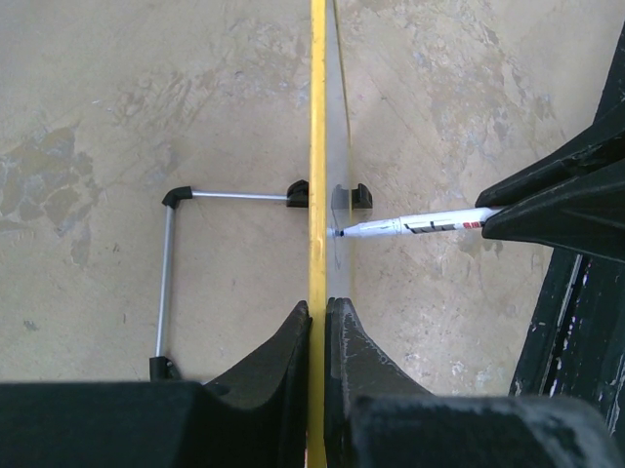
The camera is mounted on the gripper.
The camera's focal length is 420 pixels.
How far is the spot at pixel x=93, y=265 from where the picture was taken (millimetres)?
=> 335 millimetres
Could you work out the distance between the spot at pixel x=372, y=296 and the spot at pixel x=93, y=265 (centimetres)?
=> 22.2 centimetres
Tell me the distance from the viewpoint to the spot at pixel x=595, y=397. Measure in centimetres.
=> 35.4 centimetres
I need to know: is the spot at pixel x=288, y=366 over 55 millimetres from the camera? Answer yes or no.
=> yes
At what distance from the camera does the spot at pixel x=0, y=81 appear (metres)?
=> 0.361 metres
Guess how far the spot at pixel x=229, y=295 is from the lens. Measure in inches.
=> 13.5 inches
